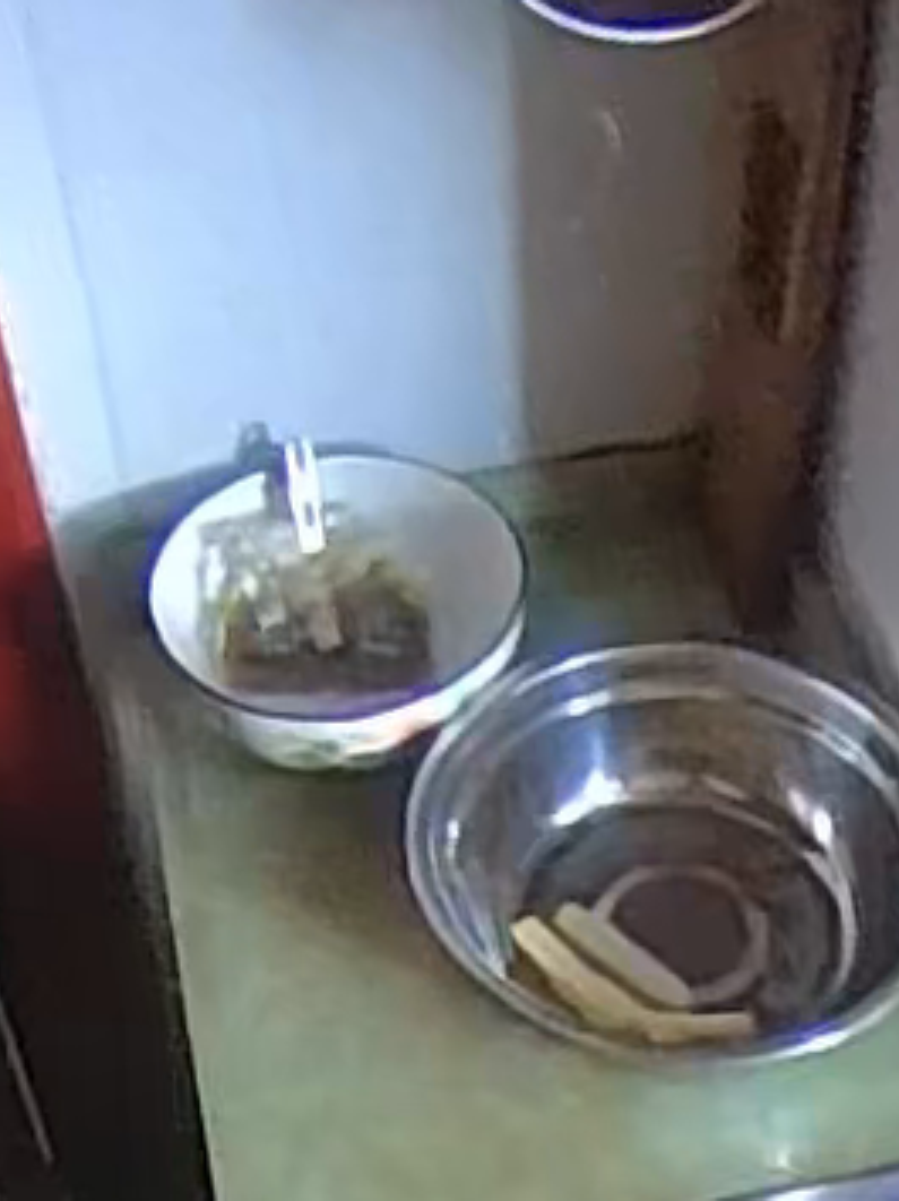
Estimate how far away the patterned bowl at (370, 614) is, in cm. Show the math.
Opposite edges: (146, 609), (526, 609)
True size ≈ 16.2 cm
Apparent size = 526 - 146 = 380 px
Focal length ≈ 2030 px
Depth = focal length · true size / apparent size = 2030 · 16.2 / 380 = 86.5 cm
